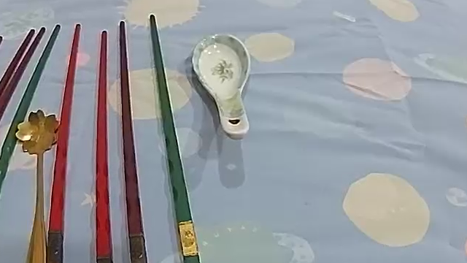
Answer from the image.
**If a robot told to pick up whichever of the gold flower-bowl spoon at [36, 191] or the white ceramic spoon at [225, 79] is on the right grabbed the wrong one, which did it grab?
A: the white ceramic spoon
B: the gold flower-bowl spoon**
B: the gold flower-bowl spoon

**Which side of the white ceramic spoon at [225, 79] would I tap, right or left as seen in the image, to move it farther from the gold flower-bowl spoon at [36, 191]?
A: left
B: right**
A: left

